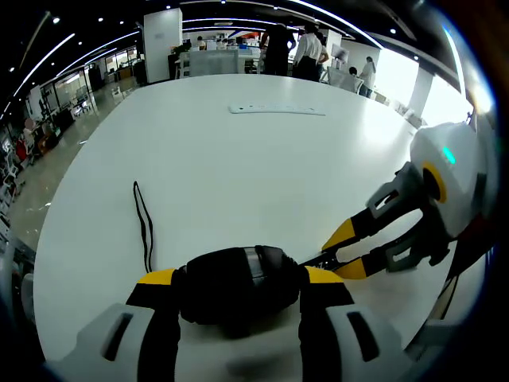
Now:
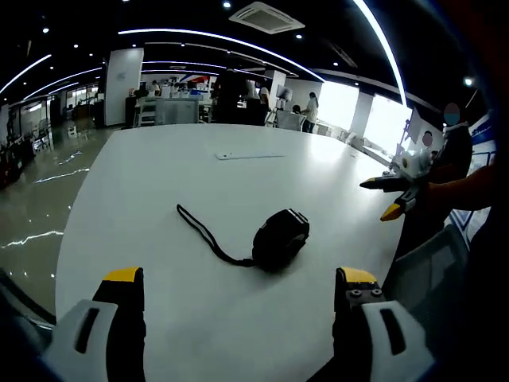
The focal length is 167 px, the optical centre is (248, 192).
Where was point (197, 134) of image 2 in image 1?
[220, 85]
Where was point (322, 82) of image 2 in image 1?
[379, 48]
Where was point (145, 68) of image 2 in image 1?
[187, 27]
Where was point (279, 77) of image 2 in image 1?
[334, 37]
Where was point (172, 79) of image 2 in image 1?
[219, 36]
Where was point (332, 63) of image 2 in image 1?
[389, 29]
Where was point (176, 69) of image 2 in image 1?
[221, 26]
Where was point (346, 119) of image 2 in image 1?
[405, 94]
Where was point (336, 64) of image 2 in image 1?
[393, 31]
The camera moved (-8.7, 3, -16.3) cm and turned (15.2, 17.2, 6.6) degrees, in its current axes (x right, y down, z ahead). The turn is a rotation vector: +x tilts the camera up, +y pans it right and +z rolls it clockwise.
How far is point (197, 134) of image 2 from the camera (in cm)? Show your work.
Match in image 1: (220, 85)
Lens distortion: too large to triangulate
Depth ≈ 79.3 cm
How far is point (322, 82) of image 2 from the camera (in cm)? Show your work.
Match in image 1: (379, 48)
Lens distortion: too large to triangulate
Depth ≈ 519.2 cm
